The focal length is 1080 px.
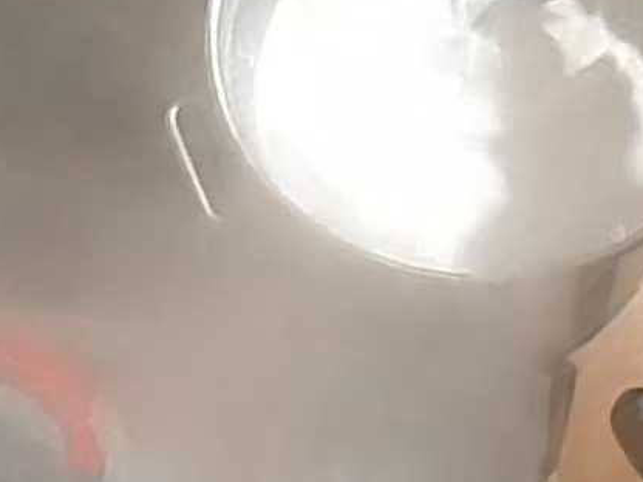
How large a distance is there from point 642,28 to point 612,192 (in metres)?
0.13

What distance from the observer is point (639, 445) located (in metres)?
1.33

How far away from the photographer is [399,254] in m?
0.78

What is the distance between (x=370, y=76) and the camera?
0.82m

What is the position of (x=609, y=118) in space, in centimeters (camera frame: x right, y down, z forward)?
(21.6, -9.2, 78.8)

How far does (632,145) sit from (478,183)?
4.67 inches

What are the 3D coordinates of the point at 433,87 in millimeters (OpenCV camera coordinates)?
(86, -118, 821)

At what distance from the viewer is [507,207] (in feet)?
2.57

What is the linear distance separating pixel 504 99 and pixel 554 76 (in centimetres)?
4.2

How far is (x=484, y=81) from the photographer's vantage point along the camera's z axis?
81.8cm

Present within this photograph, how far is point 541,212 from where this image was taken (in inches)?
30.69

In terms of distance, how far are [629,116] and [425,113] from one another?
155 mm

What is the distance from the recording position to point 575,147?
79.1 centimetres

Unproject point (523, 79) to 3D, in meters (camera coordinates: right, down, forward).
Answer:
(0.155, -0.124, 0.811)

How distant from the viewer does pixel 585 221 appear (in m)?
0.77

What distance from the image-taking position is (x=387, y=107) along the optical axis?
0.82m
